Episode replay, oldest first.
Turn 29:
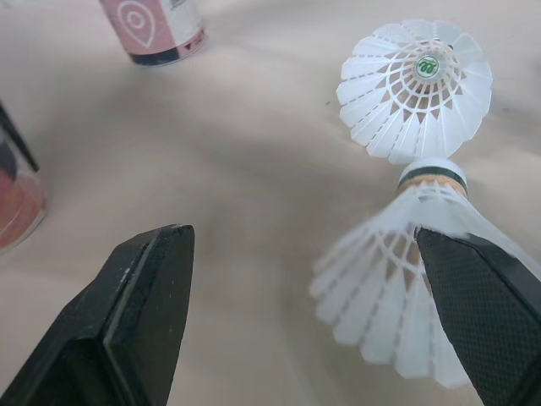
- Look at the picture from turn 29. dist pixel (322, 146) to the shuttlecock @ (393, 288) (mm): 86
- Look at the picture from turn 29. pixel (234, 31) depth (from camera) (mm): 281
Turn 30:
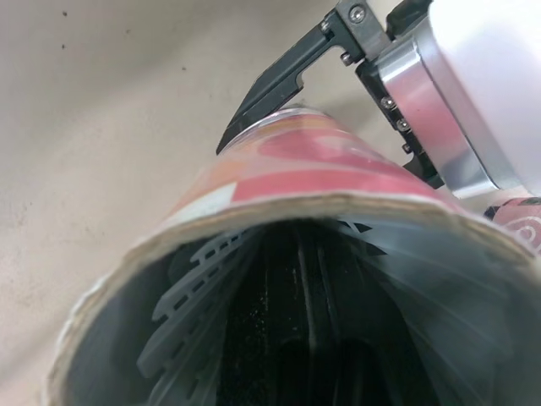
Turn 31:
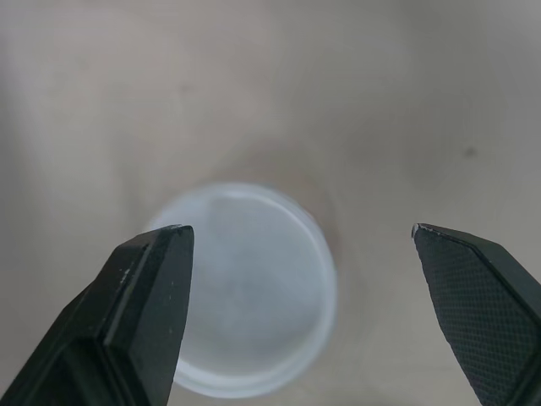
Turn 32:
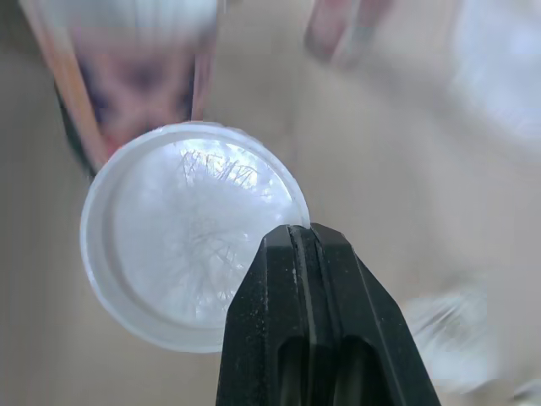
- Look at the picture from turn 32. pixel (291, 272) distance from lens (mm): 68
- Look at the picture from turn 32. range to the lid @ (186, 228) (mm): 110
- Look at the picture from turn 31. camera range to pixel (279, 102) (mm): 125
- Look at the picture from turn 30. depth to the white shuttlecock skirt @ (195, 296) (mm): 64
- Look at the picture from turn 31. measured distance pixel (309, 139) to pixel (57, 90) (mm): 102
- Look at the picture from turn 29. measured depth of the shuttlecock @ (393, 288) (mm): 116
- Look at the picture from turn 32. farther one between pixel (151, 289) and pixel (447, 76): pixel (447, 76)
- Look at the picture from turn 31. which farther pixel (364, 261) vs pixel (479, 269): pixel (364, 261)
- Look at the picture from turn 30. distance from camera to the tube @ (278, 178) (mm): 52
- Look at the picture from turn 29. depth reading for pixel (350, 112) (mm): 171
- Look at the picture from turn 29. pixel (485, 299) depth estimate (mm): 69
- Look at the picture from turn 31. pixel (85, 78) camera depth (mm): 131
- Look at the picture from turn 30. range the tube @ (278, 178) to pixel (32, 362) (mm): 174
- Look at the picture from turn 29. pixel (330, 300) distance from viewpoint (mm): 119
